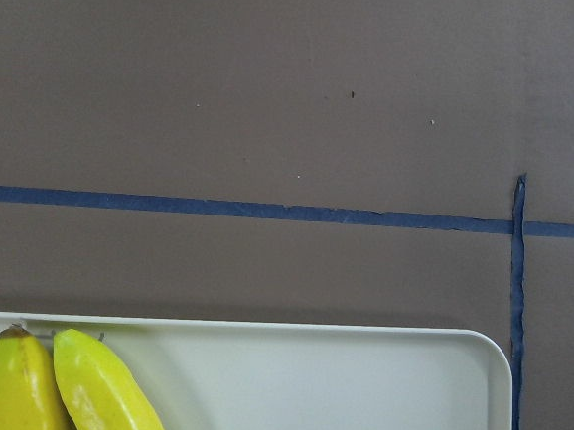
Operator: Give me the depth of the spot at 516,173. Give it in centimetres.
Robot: Somewhere near 33 centimetres.
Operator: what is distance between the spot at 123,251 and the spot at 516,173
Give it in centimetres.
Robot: Straight line: 28 centimetres.
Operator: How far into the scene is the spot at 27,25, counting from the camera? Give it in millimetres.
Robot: Around 308 millimetres.
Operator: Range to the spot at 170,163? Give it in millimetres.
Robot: It's roughly 308 millimetres from the lens.
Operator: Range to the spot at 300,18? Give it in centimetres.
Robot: Roughly 33 centimetres from the viewpoint.
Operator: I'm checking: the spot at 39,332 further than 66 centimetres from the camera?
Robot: No.
